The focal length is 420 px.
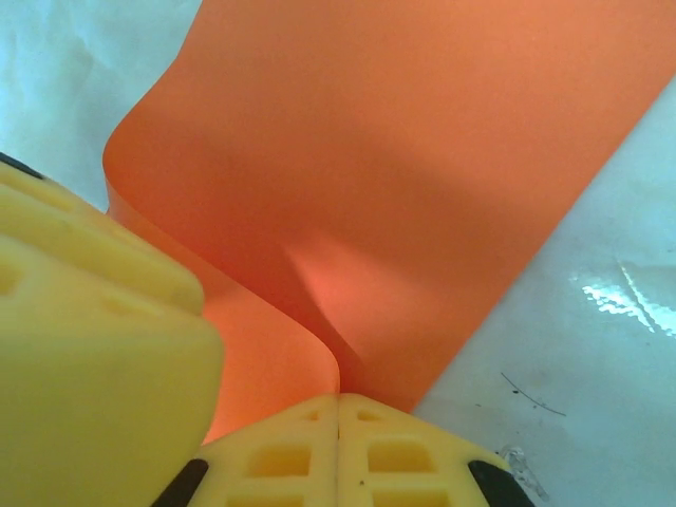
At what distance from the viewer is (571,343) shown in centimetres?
7.9

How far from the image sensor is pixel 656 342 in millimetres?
75

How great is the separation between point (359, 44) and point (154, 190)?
0.062m

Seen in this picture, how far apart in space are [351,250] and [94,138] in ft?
0.262

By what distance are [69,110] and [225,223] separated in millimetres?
60

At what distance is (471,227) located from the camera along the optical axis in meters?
0.083

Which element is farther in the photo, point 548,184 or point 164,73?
point 164,73

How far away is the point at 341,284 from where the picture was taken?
9.3 centimetres

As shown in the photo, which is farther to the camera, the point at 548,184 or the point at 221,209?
the point at 221,209

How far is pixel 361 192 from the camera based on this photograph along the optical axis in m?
0.090

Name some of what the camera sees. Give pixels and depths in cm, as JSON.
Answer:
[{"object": "sheet", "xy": [423, 158], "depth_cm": 8.5}]

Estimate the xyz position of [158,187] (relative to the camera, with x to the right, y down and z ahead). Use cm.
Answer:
(-4.6, -1.8, 10.7)

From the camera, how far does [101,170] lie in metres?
0.113

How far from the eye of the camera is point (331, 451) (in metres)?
0.066

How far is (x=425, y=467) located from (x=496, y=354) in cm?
2.8

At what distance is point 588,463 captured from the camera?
80 mm

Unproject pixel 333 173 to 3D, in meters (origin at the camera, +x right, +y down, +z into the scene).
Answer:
(-0.001, -0.019, 0.092)
